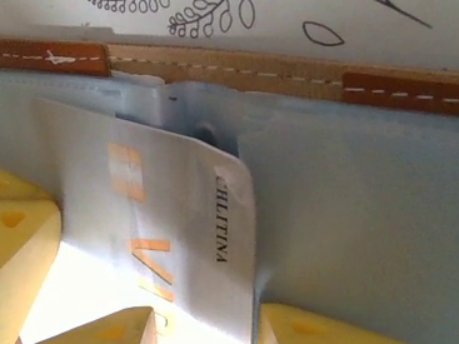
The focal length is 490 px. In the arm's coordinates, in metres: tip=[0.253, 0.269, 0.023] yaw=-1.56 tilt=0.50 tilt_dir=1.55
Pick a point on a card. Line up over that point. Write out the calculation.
Card: pixel (161, 204)
Where the gripper would land: (215, 315)
Error right in the picture: about -0.011 m
Error up in the picture: about 0.022 m
Picture right, in the arm's axes = (cos(yaw), sin(yaw)) = (cos(-1.56), sin(-1.56)) = (0.011, -1.000)
Picture up, in the arm's axes = (-sin(yaw), cos(yaw)) = (1.000, 0.011)
Move = error right * picture right + error up * picture up = -0.011 * (0.011, -1.000) + 0.022 * (1.000, 0.011) = (0.022, 0.011) m
Target = tip + move = (0.253, 0.269) + (0.022, 0.011) = (0.275, 0.280) m
Length of the move = sqrt(0.022^2 + 0.011^2) = 0.025 m
Lined up before the move (within 0.02 m)? 0.025 >= 0.02, so no
